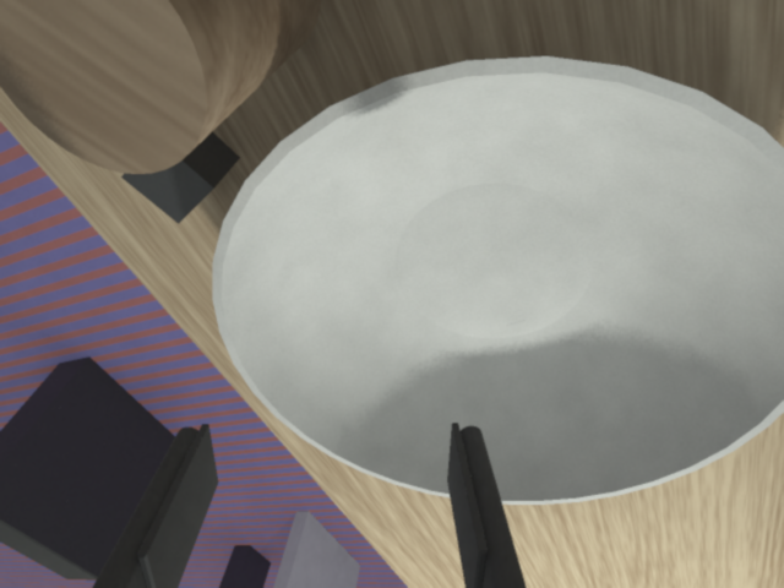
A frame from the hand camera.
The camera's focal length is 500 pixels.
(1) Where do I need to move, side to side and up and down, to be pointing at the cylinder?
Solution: Left 2.8 cm, up 8.0 cm
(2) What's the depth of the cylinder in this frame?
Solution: Approx. 8.3 cm
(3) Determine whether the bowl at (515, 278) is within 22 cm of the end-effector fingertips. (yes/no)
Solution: Yes
